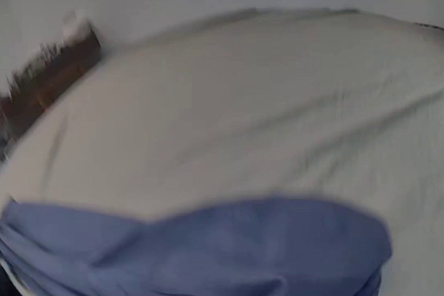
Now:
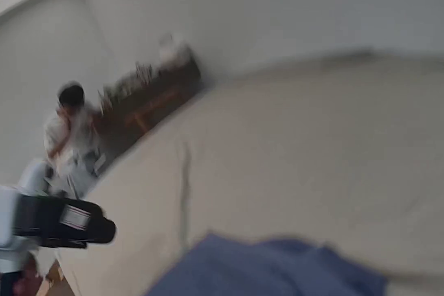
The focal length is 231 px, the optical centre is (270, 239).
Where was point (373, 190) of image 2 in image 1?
[156, 117]
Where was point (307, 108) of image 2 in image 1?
[154, 69]
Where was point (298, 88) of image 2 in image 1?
[160, 53]
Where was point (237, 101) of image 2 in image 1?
[114, 71]
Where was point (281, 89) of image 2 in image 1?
[149, 55]
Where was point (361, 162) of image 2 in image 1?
[161, 101]
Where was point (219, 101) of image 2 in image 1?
[103, 73]
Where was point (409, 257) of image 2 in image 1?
[155, 151]
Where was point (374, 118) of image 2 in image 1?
[194, 67]
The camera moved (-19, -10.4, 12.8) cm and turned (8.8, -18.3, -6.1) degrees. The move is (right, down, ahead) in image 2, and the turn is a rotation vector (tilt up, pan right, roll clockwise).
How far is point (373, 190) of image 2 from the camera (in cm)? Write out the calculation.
In image 1: (156, 117)
Lens distortion: too large to triangulate
Estimated depth ≈ 27.7 cm
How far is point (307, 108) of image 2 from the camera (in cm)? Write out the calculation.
In image 1: (154, 69)
Lens distortion: too large to triangulate
Estimated depth ≈ 50.3 cm
